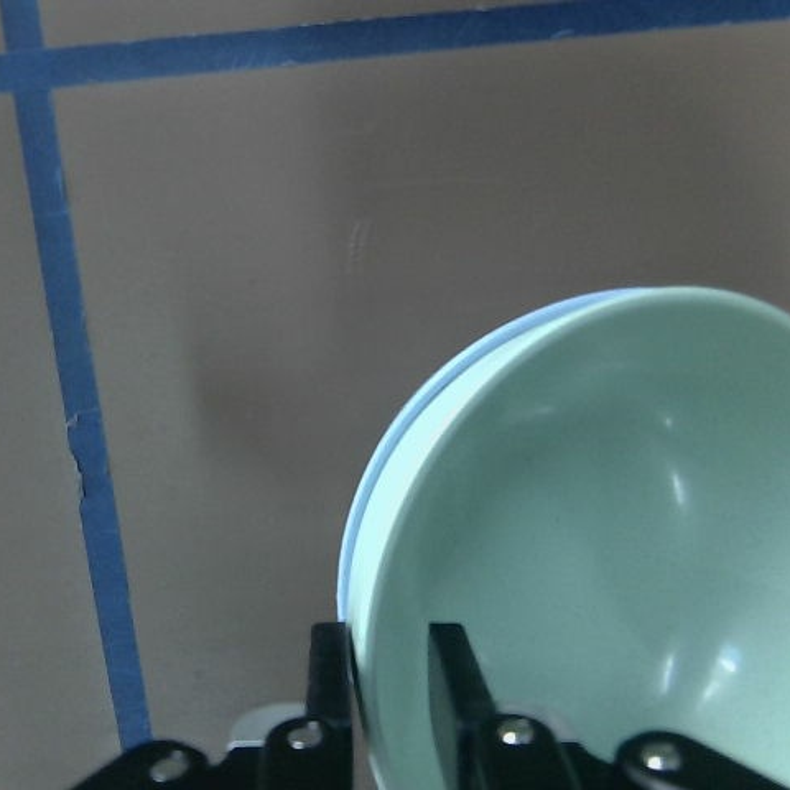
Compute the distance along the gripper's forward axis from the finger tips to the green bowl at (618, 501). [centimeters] about 5.4 cm
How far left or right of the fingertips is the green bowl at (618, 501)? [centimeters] right: 6.7 cm
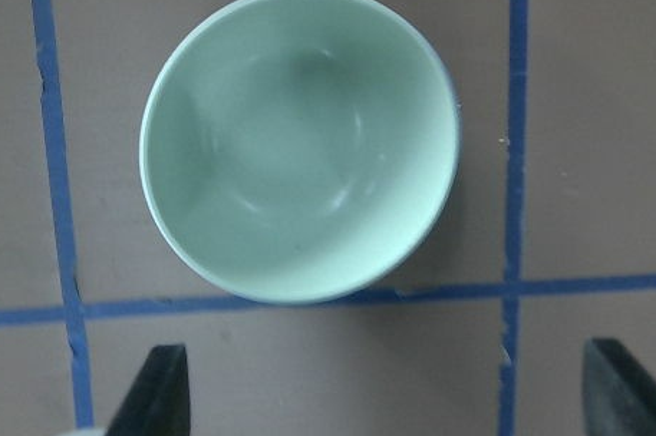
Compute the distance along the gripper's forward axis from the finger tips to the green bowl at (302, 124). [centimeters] about 18.6 cm
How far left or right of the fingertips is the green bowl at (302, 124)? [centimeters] left: 2.8 cm
